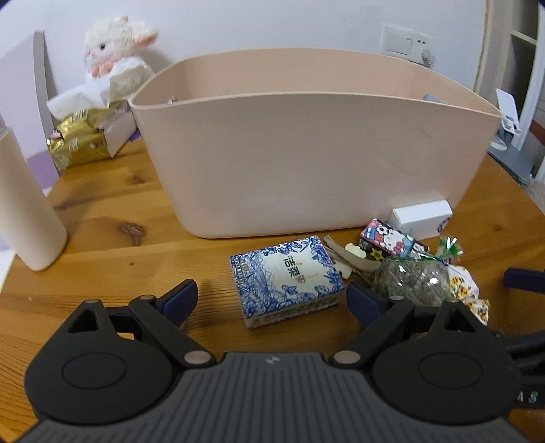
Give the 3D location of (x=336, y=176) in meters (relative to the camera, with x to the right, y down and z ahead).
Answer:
(0.039, -0.028, 0.152)

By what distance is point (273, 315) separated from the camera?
0.470 feet

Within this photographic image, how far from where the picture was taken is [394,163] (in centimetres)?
14.7

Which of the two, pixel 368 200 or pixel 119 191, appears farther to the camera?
pixel 119 191

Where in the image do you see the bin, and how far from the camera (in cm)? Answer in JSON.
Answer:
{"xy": [307, 153], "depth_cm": 13.7}

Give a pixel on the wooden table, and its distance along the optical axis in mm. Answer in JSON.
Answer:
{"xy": [102, 218], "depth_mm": 226}

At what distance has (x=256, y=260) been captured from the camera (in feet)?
0.531

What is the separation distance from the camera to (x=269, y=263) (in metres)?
0.159

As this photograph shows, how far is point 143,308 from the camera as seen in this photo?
0.085 metres

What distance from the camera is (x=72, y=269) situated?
0.180m

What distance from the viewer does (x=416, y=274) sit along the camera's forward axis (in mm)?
130

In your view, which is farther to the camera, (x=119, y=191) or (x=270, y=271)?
(x=119, y=191)

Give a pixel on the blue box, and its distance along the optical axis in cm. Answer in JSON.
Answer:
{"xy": [286, 279], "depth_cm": 15.0}

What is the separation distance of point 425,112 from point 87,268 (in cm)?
28.2

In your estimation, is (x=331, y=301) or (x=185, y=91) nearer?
(x=331, y=301)

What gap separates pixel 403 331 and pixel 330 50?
1.009ft

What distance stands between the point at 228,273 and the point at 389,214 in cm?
13.2

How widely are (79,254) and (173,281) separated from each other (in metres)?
0.115

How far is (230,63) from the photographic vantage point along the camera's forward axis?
25.4cm

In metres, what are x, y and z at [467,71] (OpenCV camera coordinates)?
(0.591, -0.459, 0.499)
